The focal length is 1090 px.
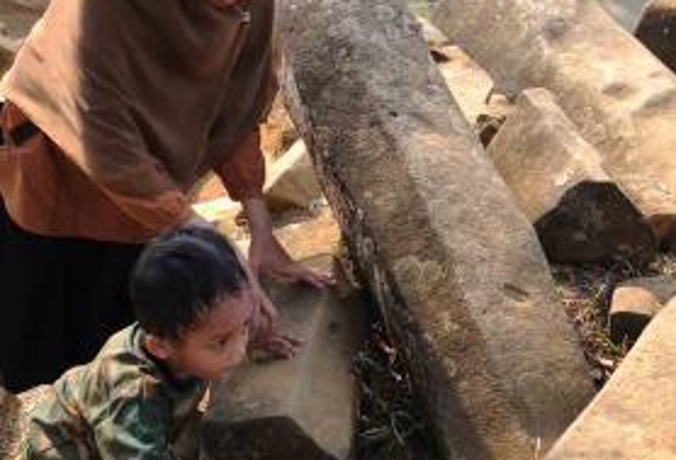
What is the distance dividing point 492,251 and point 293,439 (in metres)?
0.74

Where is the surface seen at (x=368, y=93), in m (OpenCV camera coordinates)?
(0.09, -0.39, 3.10)

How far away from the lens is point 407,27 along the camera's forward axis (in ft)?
10.9

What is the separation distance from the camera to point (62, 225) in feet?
8.91

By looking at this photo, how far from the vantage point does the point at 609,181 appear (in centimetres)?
316

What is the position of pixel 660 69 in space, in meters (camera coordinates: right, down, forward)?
(1.24, -0.62, 4.06)

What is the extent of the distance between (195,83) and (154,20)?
0.64 ft

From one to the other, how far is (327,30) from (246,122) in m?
0.60

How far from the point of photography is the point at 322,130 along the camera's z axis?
10.3 feet

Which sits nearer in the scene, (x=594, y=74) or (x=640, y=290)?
(x=640, y=290)

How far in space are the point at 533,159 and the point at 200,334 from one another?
164 cm

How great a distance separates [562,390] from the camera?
8.81 feet

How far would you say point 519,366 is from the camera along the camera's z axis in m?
2.66

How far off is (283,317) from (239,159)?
42 centimetres

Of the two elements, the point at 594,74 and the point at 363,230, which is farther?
the point at 594,74

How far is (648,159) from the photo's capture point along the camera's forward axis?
12.1ft

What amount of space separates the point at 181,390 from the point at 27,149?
822 millimetres

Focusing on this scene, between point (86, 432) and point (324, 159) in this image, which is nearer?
point (86, 432)

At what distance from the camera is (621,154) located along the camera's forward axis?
375 centimetres

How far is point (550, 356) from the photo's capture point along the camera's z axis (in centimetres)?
272

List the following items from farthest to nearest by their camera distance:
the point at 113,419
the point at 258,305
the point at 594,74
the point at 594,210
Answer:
the point at 594,74 → the point at 594,210 → the point at 258,305 → the point at 113,419

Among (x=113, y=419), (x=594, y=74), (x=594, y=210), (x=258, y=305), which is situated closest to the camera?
(x=113, y=419)

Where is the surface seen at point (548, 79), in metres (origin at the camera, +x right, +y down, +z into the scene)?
(0.82, -0.59, 4.17)
